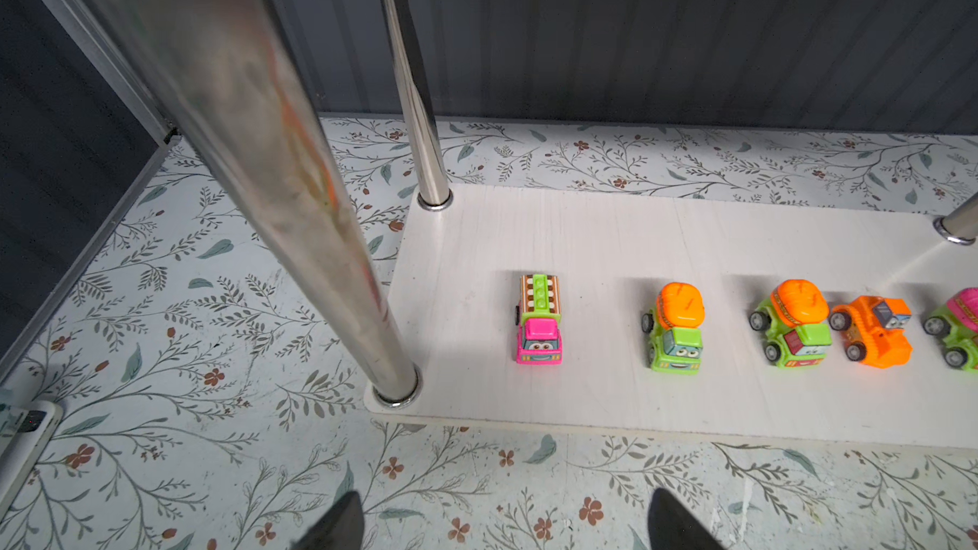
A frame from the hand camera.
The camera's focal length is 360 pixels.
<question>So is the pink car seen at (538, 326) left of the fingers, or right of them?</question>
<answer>right</answer>
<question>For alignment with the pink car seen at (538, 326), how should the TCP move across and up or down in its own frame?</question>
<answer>right by 2.3 centimeters and down by 2.4 centimeters</answer>
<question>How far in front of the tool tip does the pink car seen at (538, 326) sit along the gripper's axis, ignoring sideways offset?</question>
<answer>13.1 centimeters</answer>
